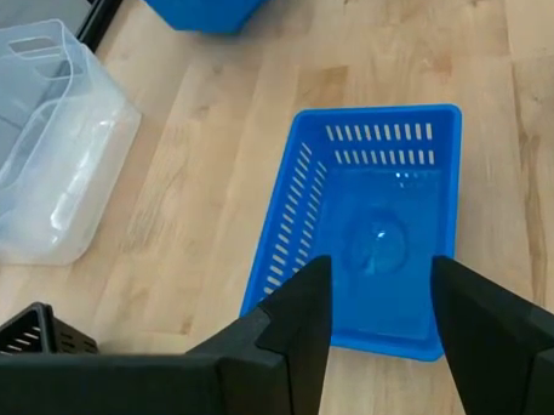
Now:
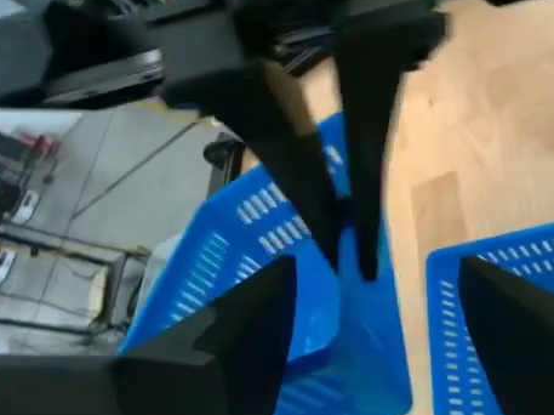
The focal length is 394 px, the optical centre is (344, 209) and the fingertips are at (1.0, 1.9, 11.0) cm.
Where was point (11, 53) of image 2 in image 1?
out of view
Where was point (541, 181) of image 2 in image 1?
[419, 93]
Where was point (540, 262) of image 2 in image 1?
[396, 151]
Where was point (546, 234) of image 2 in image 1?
[410, 117]
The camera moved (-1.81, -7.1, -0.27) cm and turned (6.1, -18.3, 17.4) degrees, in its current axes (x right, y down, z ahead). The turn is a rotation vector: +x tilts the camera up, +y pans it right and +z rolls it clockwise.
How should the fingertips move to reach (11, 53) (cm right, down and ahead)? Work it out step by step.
Same point in image 1: out of view, so can't triangulate
Estimated depth ≈ 9.7 cm
Right of the camera = (x - centre x) × depth / focal length = (11 - 344) × 9.7 / 394 = -8.2 cm
Down from the camera = (y - centre y) × depth / focal length = (53 - 209) × 9.7 / 394 = -3.8 cm
Offset = (right, down, depth) - fingertips = (-8.2, -3.8, 9.7) - (1.0, 1.9, 11.0) = (-9.2, -5.7, -1.3) cm
Between the fingers? no
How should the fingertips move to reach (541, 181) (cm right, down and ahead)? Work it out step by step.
Same point in image 1: (419, 93)
Lens distortion: small
Without the rotation = (419, 93) rotated by (-6.1, 18.3, -17.4) degrees = (519, 89)
Disparity in y = 89 - 181 = -92 px
Pixels from centre = 89 - 209 = -120 px
Depth = (focal length × move down - pixels from centre × move ahead) / disparity = (394 × (-7.1) - (-120) × (-0.27)) / (-92) = (-2797.4 - 32.4) / (-92) = -2829.8 / (-92) = 30.8 cm
Right of the camera = (x - centre x) × depth / focal length = (541 - 344) × 30.8 / 394 = 15.4 cm
Down from the camera = (y - centre y) × depth / focal length = (181 - 209) × 30.8 / 394 = -2.2 cm
Offset = (right, down, depth) - fingertips = (15.4, -2.2, 30.8) - (1.0, 1.9, 11.0) = (14.4, -4.1, 19.8) cm
Between the fingers? no
